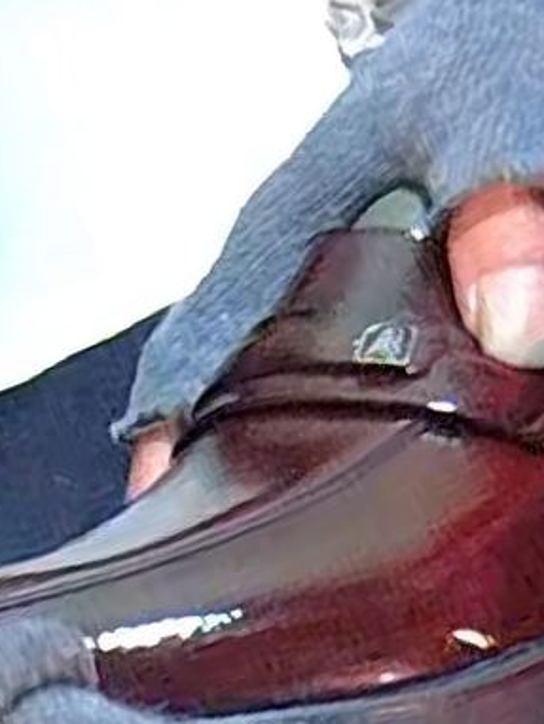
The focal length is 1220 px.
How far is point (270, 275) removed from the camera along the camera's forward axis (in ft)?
0.926

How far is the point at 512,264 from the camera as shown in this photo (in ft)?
0.798

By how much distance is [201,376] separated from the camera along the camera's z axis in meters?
0.273

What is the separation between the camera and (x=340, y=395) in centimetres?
23.0

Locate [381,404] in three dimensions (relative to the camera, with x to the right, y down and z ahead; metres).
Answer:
(0.020, 0.008, 0.227)

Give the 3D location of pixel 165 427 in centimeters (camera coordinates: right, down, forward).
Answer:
(-2.4, 1.5, 26.8)

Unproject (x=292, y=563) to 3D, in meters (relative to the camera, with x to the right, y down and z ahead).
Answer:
(0.003, 0.033, 0.201)

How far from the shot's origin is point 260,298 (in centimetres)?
28.1

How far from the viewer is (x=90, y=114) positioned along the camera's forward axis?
1.868 ft

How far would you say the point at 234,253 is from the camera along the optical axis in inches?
11.26

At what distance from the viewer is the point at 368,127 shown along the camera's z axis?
0.286 m

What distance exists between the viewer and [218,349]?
0.276m
